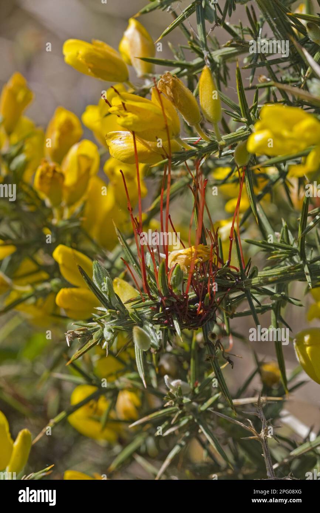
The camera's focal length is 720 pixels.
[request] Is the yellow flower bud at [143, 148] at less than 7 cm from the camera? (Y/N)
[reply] N
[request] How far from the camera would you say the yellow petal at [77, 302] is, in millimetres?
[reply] 157 mm
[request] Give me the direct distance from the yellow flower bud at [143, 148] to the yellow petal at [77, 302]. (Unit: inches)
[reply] 1.6 in
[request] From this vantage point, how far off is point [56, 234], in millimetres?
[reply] 191 mm
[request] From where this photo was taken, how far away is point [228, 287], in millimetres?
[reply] 139 mm
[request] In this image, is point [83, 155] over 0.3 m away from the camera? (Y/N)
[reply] N
